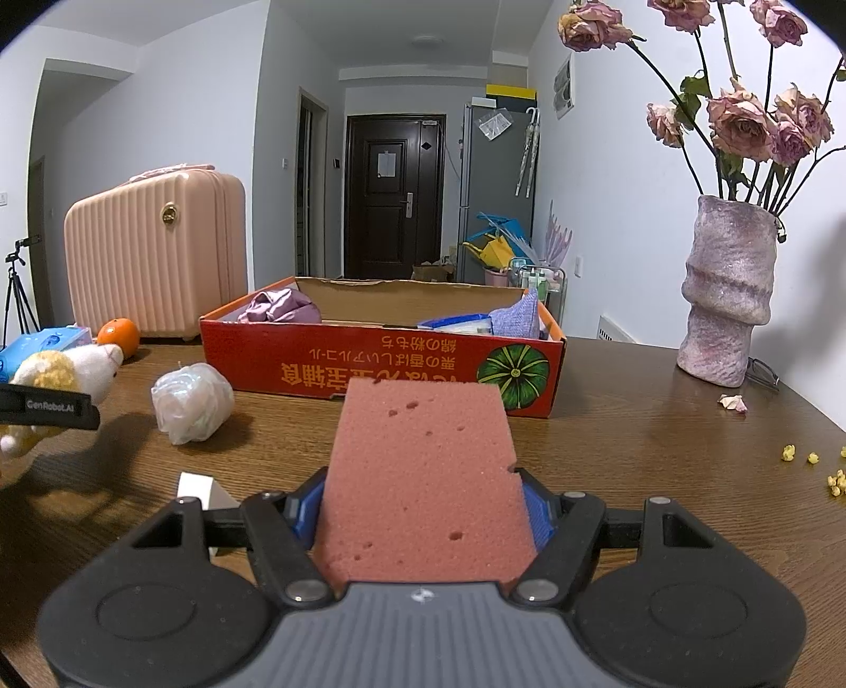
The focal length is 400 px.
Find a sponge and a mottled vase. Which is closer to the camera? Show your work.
Sponge: at (424, 488), depth ~ 12.0 cm
Mottled vase: at (727, 287), depth ~ 36.2 cm
Depths: 12.0 < 36.2
Answer: sponge
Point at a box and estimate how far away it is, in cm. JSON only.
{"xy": [368, 335], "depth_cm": 30.8}
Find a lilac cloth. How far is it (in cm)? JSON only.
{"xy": [518, 321], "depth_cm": 32.8}
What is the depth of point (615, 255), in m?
1.250
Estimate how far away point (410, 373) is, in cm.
31.9
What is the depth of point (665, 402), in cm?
36.4
